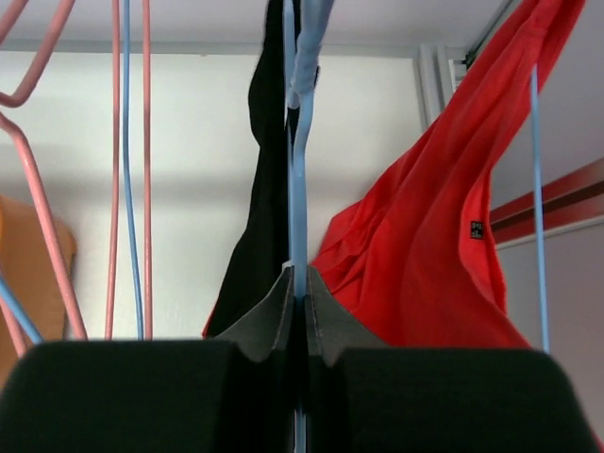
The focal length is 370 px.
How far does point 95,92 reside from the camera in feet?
1.883

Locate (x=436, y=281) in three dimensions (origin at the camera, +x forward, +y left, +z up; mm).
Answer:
(368, -134, -50)

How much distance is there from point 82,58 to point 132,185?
236 millimetres

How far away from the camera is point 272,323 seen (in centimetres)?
8.8

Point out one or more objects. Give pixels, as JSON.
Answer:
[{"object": "blue hanger", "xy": [299, 189]}]

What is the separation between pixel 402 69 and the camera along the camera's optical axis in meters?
0.583

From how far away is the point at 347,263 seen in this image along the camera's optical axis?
1.608ft

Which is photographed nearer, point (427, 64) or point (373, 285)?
point (373, 285)

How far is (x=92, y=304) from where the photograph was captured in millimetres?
514

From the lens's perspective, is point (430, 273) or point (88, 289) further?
point (88, 289)

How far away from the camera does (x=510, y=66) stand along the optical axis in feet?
0.834

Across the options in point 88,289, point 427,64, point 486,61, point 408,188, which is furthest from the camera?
point 427,64

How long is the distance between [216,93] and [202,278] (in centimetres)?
28.8

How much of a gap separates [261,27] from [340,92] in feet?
0.523

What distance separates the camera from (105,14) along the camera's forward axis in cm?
53.9

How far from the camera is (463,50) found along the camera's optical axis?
606mm

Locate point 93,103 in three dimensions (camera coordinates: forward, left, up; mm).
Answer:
(570, 327, 200)

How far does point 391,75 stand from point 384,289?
1.117 feet
